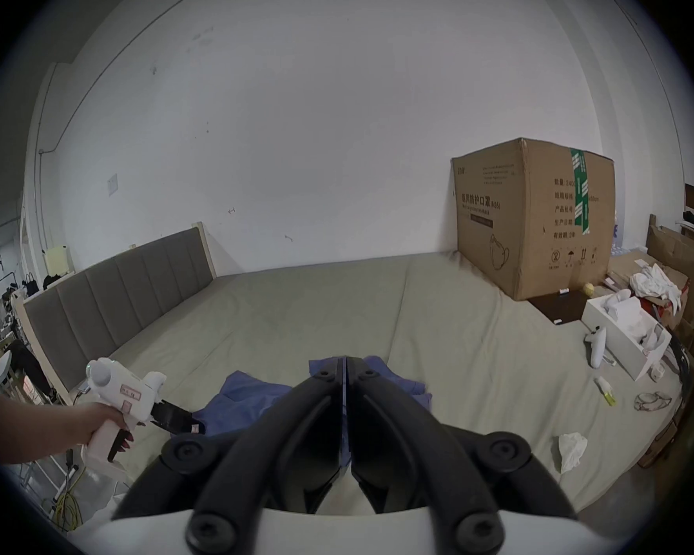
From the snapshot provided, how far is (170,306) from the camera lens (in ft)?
2.957

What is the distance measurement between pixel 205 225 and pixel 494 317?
155.4cm

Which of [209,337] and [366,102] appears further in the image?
[366,102]

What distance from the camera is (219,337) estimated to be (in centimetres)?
62.3

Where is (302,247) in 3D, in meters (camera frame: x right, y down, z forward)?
(-0.249, -0.164, 1.214)

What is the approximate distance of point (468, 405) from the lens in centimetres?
31.3

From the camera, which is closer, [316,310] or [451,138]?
[316,310]

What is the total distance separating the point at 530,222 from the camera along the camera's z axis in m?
0.486

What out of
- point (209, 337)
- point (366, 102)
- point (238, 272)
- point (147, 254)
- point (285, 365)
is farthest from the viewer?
point (238, 272)

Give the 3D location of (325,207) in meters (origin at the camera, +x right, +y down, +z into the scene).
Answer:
(-0.112, -0.366, 1.117)

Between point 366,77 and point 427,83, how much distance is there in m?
0.316

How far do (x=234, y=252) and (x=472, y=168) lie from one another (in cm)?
136.4

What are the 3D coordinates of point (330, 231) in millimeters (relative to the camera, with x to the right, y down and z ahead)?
(-87, -243, 1166)

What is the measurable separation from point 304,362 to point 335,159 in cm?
95.2

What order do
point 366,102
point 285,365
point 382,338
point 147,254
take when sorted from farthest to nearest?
point 366,102 > point 147,254 > point 382,338 > point 285,365

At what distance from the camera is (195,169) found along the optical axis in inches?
42.42

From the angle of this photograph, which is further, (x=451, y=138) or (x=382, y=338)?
(x=451, y=138)

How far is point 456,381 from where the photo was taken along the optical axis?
1.214 ft

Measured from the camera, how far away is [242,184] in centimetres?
110.3

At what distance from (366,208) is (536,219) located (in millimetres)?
791

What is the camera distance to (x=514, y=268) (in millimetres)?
578

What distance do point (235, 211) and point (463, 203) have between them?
4.084 feet

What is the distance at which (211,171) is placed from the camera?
1080mm
